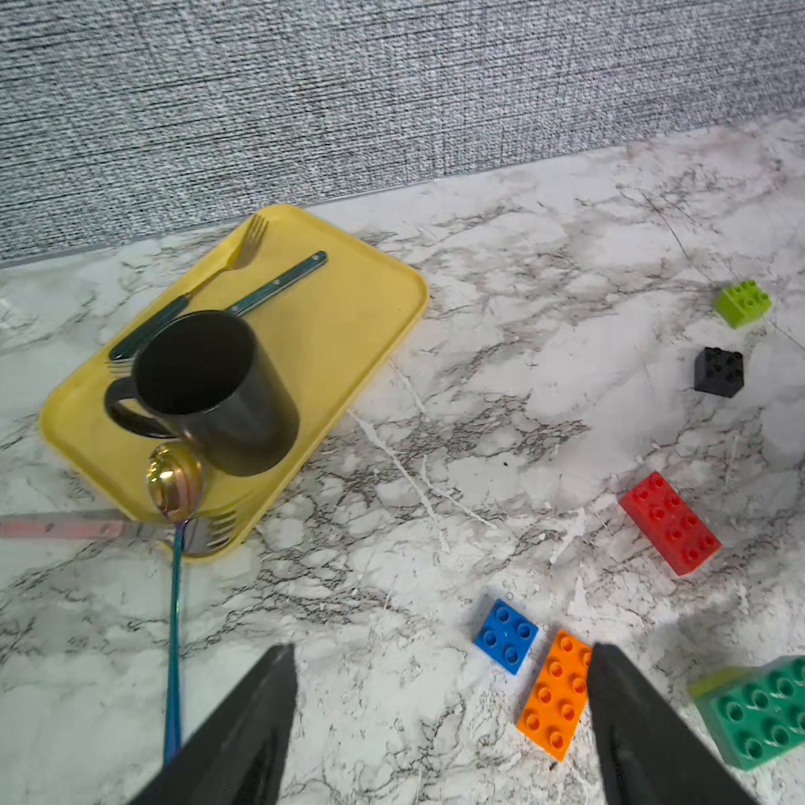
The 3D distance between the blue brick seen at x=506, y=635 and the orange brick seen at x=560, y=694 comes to 46mm.
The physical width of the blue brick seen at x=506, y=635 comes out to 31mm.
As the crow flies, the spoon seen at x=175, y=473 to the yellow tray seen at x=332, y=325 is 174mm.
